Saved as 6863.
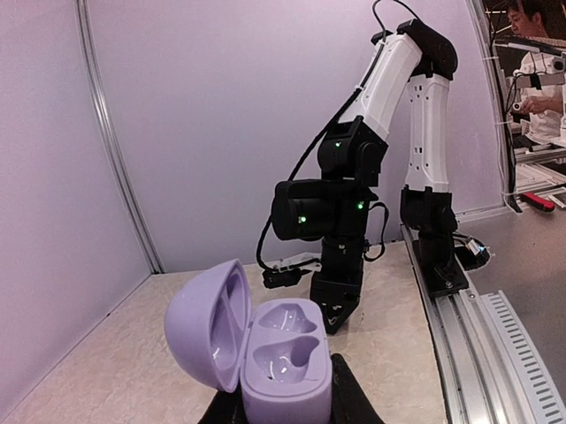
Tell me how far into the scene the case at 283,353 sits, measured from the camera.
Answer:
about 3.0in
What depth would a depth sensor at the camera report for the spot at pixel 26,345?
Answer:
about 18.1in
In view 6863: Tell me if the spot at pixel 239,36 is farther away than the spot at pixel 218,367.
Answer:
yes
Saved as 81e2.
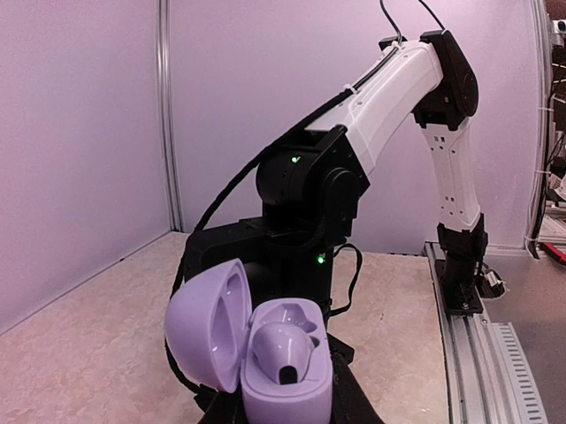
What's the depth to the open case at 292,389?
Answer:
about 2.2in
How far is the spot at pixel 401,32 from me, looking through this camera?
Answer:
about 24.1in
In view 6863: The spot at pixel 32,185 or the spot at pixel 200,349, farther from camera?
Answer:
the spot at pixel 32,185
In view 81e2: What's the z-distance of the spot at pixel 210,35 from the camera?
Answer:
about 29.8in
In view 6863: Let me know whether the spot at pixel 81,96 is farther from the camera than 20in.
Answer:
yes
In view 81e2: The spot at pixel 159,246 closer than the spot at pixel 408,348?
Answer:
no
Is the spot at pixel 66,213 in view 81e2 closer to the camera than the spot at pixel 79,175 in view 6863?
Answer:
yes
